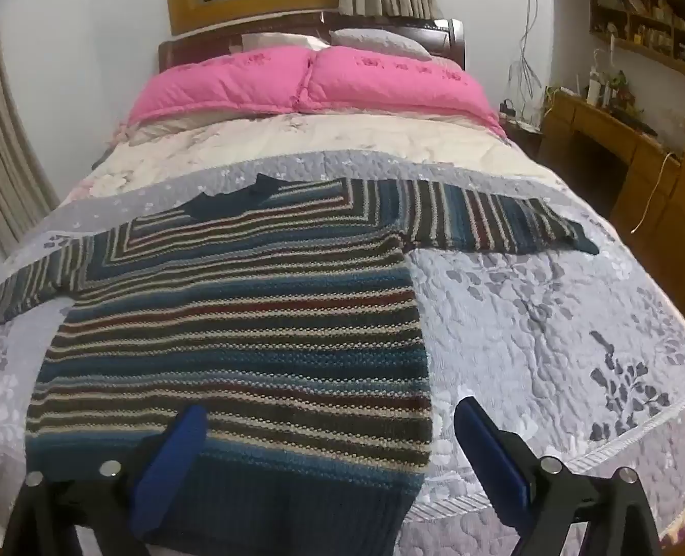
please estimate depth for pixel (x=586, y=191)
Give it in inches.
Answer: 58.7
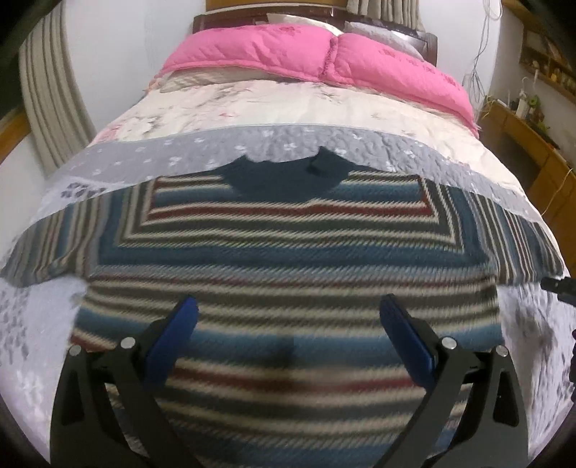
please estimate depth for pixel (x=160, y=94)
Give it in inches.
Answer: 24.2
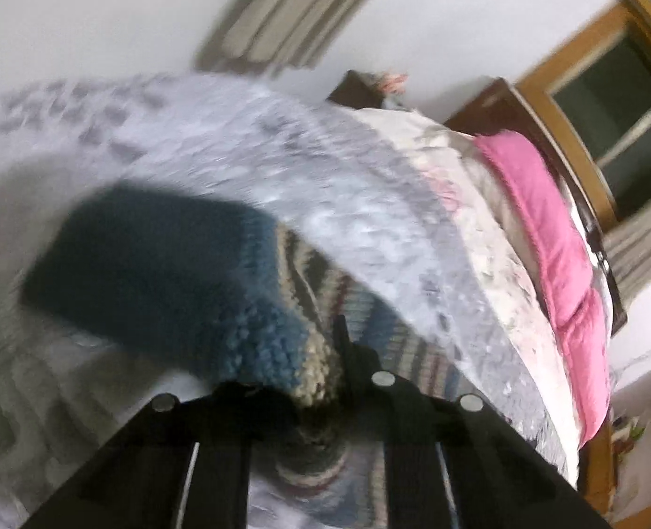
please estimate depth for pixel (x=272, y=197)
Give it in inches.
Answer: 7.1
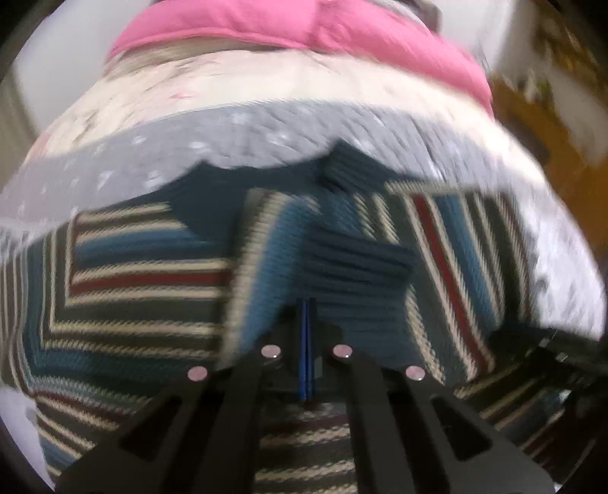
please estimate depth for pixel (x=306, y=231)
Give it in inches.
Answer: 5.4
